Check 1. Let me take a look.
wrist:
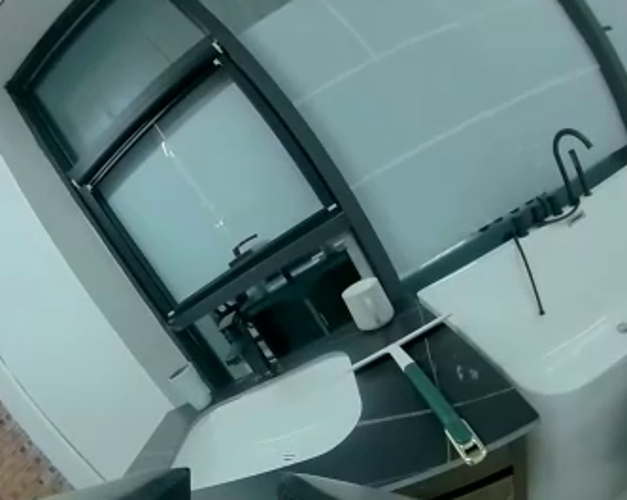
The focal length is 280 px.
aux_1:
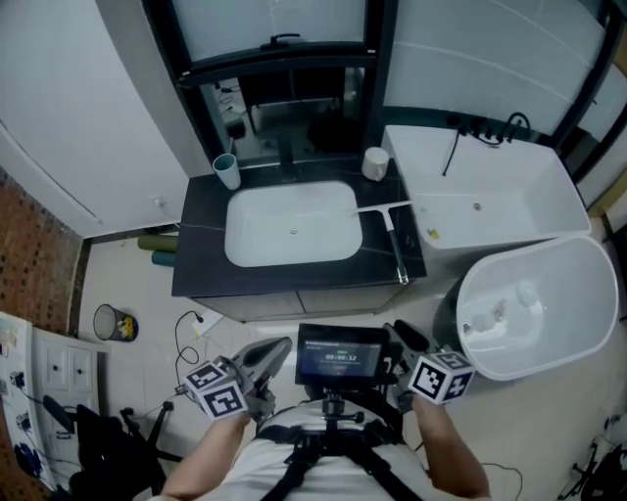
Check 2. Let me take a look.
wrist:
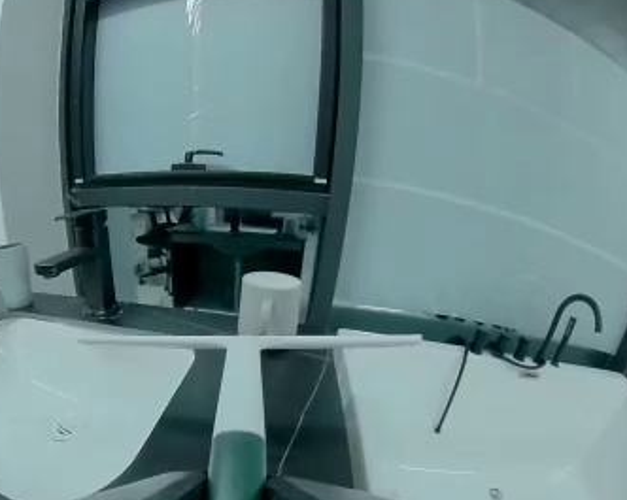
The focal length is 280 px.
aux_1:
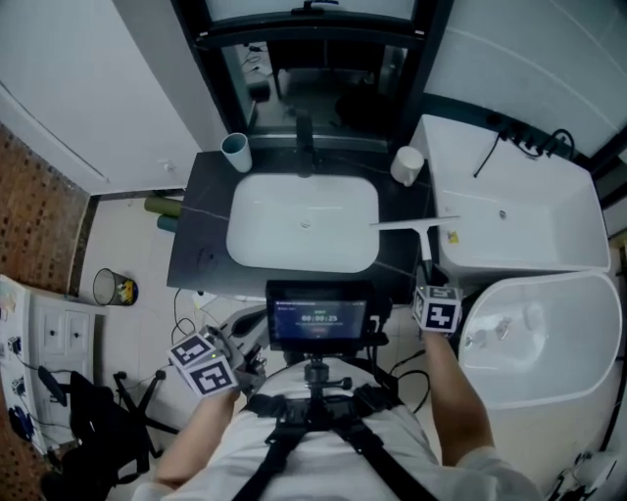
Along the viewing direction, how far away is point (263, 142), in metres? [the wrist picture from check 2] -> Approx. 0.885 metres
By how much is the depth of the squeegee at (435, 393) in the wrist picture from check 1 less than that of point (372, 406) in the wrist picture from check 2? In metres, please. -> 0.445 metres
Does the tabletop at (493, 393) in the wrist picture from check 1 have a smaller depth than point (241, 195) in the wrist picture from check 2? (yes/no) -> Yes
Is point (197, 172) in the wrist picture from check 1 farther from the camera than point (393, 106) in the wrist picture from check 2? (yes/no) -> Yes
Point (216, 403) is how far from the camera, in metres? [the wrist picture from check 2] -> Approx. 0.242 metres
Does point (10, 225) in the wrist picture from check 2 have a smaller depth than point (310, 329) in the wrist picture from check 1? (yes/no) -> Yes
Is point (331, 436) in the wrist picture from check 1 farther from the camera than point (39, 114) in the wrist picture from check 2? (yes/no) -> No
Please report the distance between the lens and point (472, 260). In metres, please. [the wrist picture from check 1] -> Approx. 1.169 metres
